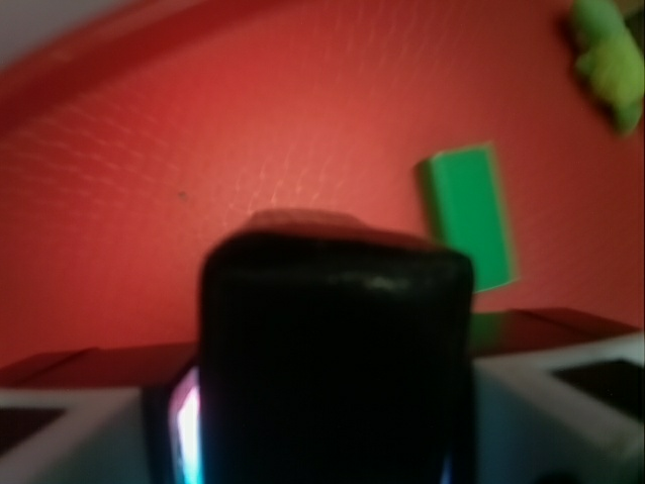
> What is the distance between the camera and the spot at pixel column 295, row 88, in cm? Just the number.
14.7
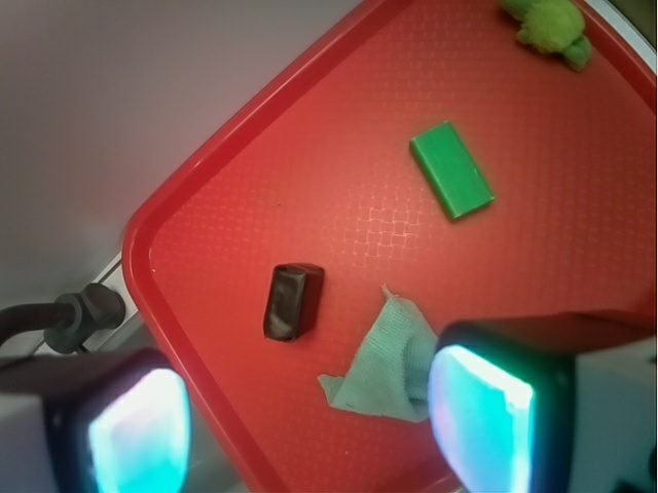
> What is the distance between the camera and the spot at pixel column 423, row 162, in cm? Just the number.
22.7
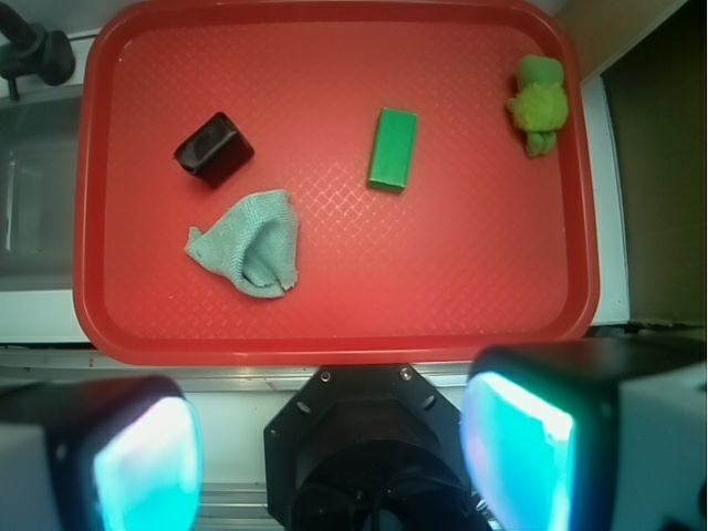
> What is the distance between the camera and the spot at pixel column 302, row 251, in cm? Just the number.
29.0
